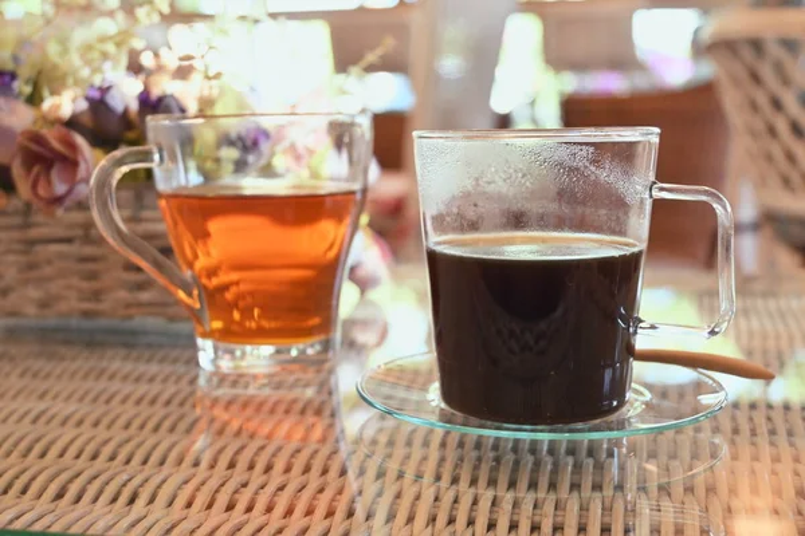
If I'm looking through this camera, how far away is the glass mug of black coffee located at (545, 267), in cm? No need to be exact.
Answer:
50 centimeters
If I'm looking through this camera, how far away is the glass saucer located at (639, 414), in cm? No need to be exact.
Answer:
51 centimeters
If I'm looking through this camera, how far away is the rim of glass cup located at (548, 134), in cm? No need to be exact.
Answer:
50 centimeters
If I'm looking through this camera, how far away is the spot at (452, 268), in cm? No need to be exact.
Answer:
52 centimeters
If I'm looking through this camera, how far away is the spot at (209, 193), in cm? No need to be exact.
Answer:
60 centimeters
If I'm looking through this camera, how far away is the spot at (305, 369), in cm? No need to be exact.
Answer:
61 centimeters
